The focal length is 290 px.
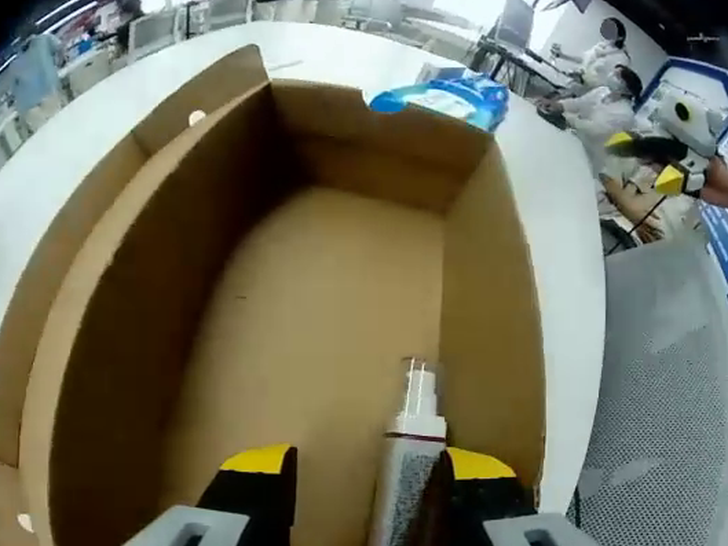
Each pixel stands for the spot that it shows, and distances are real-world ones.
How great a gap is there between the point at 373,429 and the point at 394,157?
17.3 centimetres

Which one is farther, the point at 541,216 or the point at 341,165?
the point at 541,216

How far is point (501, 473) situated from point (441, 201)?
7.48 inches

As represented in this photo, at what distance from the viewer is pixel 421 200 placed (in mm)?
219

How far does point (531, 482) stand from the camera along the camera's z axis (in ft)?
0.21

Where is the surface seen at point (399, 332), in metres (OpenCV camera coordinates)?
(0.022, 0.036, 0.173)

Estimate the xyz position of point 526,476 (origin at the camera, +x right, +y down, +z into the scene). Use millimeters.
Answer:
(55, 66, 68)

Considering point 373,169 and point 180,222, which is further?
point 373,169

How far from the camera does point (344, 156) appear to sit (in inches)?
7.67

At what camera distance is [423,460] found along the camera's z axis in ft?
0.32

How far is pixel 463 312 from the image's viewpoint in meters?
0.16

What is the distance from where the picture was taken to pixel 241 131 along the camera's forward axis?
149 millimetres

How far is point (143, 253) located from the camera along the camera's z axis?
9.9 centimetres

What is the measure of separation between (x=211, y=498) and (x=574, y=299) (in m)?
0.31

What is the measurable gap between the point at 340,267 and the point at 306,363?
0.07 meters

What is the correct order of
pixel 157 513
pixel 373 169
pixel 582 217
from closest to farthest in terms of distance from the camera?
pixel 157 513 < pixel 373 169 < pixel 582 217

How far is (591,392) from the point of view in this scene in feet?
0.59

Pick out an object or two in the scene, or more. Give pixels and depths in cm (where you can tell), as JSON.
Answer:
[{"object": "open cardboard shoe box", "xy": [123, 317], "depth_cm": 9.0}, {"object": "white table", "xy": [563, 219], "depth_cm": 29.7}, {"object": "grey mesh chair", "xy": [666, 411]}, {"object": "small white spray bottle", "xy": [405, 473], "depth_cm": 9.6}]
